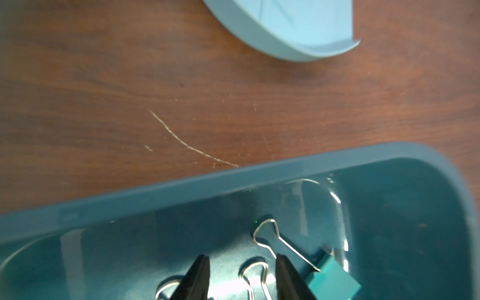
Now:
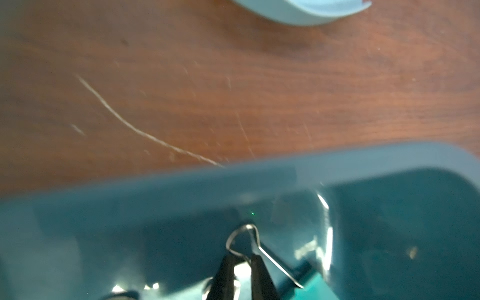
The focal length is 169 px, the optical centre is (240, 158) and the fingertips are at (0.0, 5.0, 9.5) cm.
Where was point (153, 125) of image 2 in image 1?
[200, 143]
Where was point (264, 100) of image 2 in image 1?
[281, 119]
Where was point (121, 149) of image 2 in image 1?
[178, 162]
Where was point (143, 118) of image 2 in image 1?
[193, 138]
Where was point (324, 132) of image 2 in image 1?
[330, 140]
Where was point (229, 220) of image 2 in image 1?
[253, 214]
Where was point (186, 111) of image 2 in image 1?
[224, 130]
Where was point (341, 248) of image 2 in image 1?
[352, 234]
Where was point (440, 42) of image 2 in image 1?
[421, 63]
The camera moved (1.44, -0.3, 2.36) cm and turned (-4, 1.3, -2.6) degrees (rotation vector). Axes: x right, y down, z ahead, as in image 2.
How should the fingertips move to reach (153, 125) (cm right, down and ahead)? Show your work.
Match in image 1: (200, 143)
Lens distortion: small
With the camera's turn undone = (200, 143) rotated by (4, -1.3, 2.6) degrees = (197, 129)
Parallax in x = 197 - 153 = 44 px
Pixels from centre = 197 - 240 = -43 px
Depth = (focal length * move right - pixels from centre * move ahead) / parallax = (169 * 1.44 - (-43) * 2.36) / 44 = (243.36 - (-101.48)) / 44 = 344.84 / 44 = 7.8 cm
Right of the camera = (x - centre x) * depth / focal length = (153 - 240) * 7.8 / 169 = -4.0 cm
Down from the camera = (y - centre y) * depth / focal length = (125 - 158) * 7.8 / 169 = -1.5 cm
From the fingertips = (right, down, depth) - fingertips = (-4.0, -1.5, 7.8) - (0.0, 5.0, 9.5) = (-4.0, -6.5, -1.7) cm
Between the fingers? no
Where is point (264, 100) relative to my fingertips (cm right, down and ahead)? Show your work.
Match in image 1: (281, 119)
Lens distortion: small
With the camera's turn undone = (281, 119) rotated by (4, -1.3, 2.6) degrees = (280, 108)
Parallax in x = 280 - 264 = 16 px
Pixels from centre = 280 - 240 = 40 px
Depth = (focal length * move right - pixels from centre * move ahead) / parallax = (169 * 1.44 - 40 * 2.36) / 16 = (243.36 - 94.4) / 16 = 148.96 / 16 = 9.3 cm
Right of the camera ≈ 1.3 cm
Down from the camera ≈ -3.0 cm
From the fingertips = (right, down, depth) - fingertips = (1.3, -3.0, 9.3) - (0.0, 5.0, 9.5) = (1.3, -8.0, -0.2) cm
Between the fingers? no
